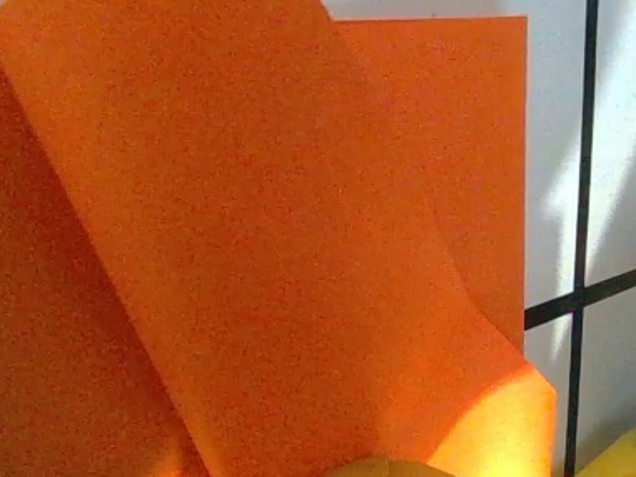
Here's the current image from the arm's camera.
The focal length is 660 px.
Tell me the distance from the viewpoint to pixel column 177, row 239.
6.6 centimeters

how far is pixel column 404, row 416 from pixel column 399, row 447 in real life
0.5 centimeters

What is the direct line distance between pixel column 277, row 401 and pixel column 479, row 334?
3.8 centimeters

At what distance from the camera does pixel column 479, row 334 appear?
10.0 centimeters

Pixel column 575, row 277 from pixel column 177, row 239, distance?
8.2 centimeters

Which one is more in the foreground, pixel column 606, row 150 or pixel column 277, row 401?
pixel column 277, row 401

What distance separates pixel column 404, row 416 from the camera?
9.1 centimeters

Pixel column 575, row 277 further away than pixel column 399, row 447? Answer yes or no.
yes

